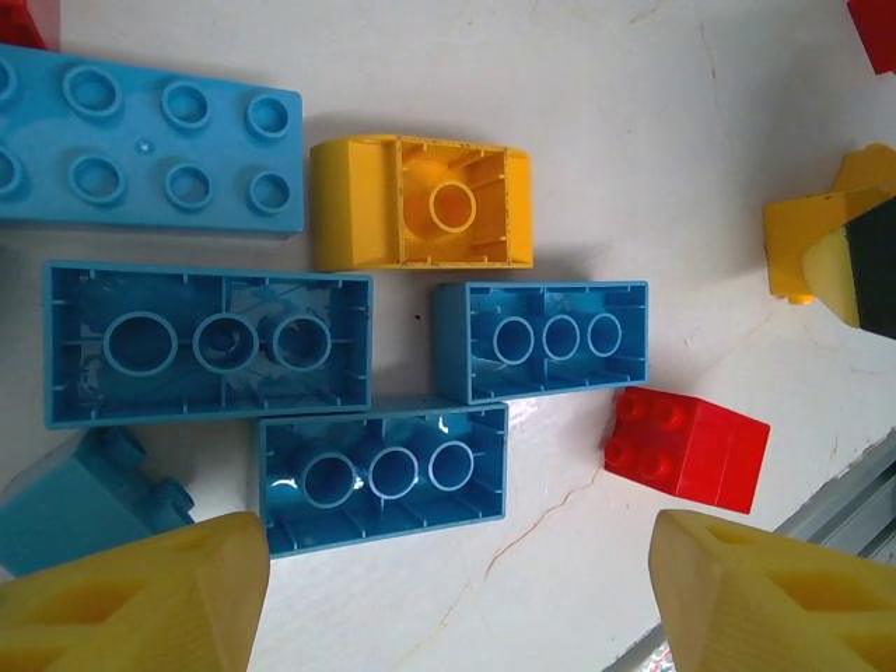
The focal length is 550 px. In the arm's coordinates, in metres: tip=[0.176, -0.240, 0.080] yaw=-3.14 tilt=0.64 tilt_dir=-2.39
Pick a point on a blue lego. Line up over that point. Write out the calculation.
Blue lego: at (109, 143)
Going straight down, the gripper lands at: (371, 478)
Error right in the image ≈ -0.053 m
Error up in the image ≈ 0.072 m
Image right, in the arm's axes = (cos(yaw), sin(yaw)) = (cos(-3.14), sin(-3.14)) = (-1.000, -0.002)
Image up, in the arm's axes = (-sin(yaw), cos(yaw)) = (0.002, -1.000)
Move = error right × image right + error up × image up = -0.053 × (-1.000, -0.002) + 0.072 × (0.002, -1.000) = (0.053, -0.072) m
Target = tip + move = (0.176, -0.240) + (0.053, -0.072) = (0.229, -0.312) m
Distance to move = √(0.053² + (-0.072)²) = 0.089 m
Lined up before the move (within 0.02 m)? 0.089 ≥ 0.02, so no
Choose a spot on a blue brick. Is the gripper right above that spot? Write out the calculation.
Blue brick: at (511, 339)
Going straight down, the gripper lands at: (371, 478)
Error right in the image ≈ 0.042 m
Error up in the image ≈ 0.032 m
Image right, in the arm's axes = (cos(yaw), sin(yaw)) = (cos(-3.14), sin(-3.14)) = (-1.000, -0.002)
Image up, in the arm's axes = (-sin(yaw), cos(yaw)) = (0.002, -1.000)
Move = error right × image right + error up × image up = 0.042 × (-1.000, -0.002) + 0.032 × (0.002, -1.000) = (-0.042, -0.032) m
Target = tip + move = (0.176, -0.240) + (-0.042, -0.032) = (0.134, -0.272) m
Distance to move = √((-0.042)² + (-0.032)²) = 0.053 m
Lined up (within 0.02 m)? 0.053 ≥ 0.02, so no
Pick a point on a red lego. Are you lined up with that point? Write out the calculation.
Red lego: at (692, 448)
Going straight down, the gripper lands at: (371, 478)
Error right in the image ≈ 0.100 m
Error up in the image ≈ -0.003 m
Image right, in the arm's axes = (cos(yaw), sin(yaw)) = (cos(-3.14), sin(-3.14)) = (-1.000, -0.002)
Image up, in the arm's axes = (-sin(yaw), cos(yaw)) = (0.002, -1.000)
Move = error right × image right + error up × image up = 0.100 × (-1.000, -0.002) + (-0.003) × (0.002, -1.000) = (-0.100, 0.003) m
Target = tip + move = (0.176, -0.240) + (-0.100, 0.003) = (0.076, -0.237) m
Distance to move = √((-0.100)² + 0.003²) = 0.100 m
Lined up (within 0.02 m)? 0.100 ≥ 0.02, so no
